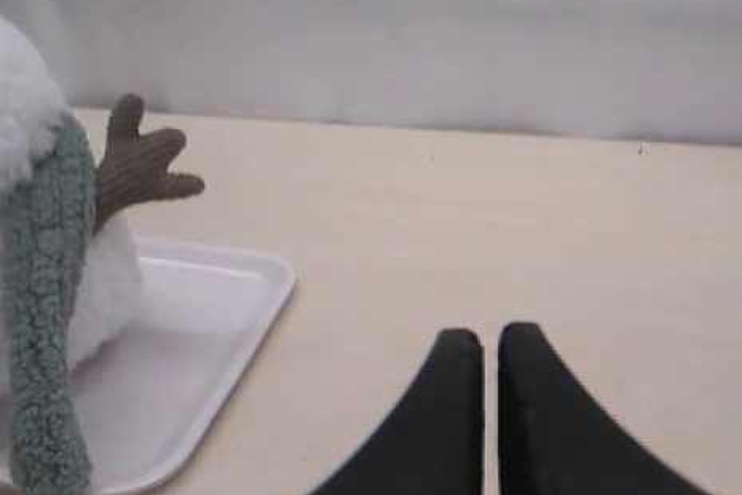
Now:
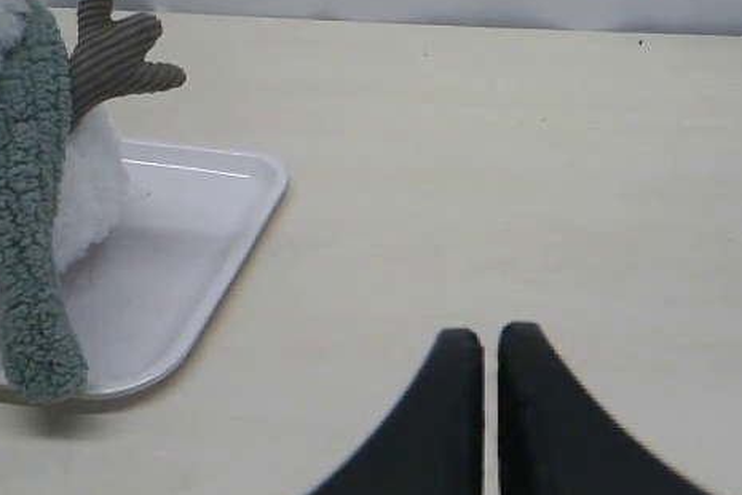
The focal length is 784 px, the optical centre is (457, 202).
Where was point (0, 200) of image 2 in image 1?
[21, 303]
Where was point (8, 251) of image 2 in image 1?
[25, 353]
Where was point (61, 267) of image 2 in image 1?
[72, 366]
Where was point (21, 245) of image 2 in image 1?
[37, 347]
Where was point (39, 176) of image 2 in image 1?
[59, 280]
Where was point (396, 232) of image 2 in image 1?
[399, 334]
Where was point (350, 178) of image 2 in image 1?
[356, 279]
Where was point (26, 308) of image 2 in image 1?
[37, 410]
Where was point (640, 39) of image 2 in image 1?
[640, 147]
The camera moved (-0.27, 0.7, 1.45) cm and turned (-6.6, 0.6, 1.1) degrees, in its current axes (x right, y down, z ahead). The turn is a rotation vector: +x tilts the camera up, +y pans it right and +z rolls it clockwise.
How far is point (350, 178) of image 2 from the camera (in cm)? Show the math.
Match in image 1: (356, 279)
Lens distortion: small
With the camera's turn undone = (356, 279) rotated by (6.6, -0.6, -1.1) degrees = (349, 190)
Disparity in y = 190 − 178 = 12 px
Pixels from centre = 190 − 202 = -12 px
Depth = (focal length × move down − pixels from centre × move ahead) / disparity = (784 × 0.7 − (-12) × 1.45) / 12 = (548.8 − (-17.4)) / 12 = 566.2 / 12 = 47.2 cm
